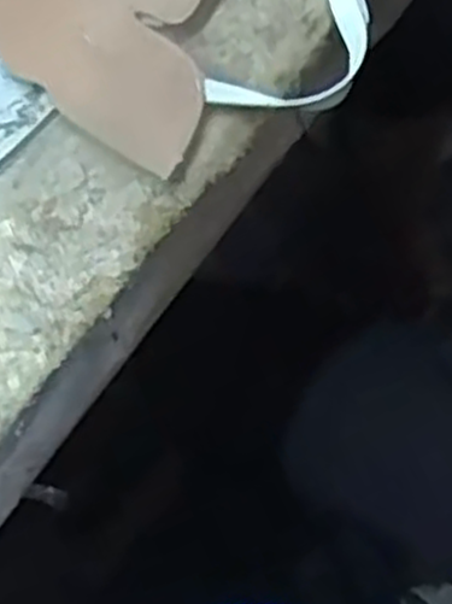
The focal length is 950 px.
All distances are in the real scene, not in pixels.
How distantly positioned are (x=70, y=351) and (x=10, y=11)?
16.0 cm

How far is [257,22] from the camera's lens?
435 mm

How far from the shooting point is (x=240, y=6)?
43.9 centimetres

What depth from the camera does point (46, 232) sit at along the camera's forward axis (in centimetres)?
39.8

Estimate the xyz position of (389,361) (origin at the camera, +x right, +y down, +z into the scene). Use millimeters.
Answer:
(98, 35, 573)

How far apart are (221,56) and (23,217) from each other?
0.382 feet

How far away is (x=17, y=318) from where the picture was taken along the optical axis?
38.5 cm

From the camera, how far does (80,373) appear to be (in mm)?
402

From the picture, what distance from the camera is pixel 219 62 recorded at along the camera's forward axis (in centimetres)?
42.6

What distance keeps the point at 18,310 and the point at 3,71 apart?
4.43 inches

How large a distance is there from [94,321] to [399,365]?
243 millimetres

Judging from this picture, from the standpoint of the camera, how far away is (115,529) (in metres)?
0.935

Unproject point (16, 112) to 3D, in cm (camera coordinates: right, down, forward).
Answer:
(-9.1, -8.2, 41.2)

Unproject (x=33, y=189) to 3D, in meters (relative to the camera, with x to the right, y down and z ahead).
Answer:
(-0.082, -0.048, 0.403)

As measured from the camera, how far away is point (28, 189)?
404mm

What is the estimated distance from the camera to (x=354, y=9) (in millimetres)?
418

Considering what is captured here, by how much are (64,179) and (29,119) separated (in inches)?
1.27
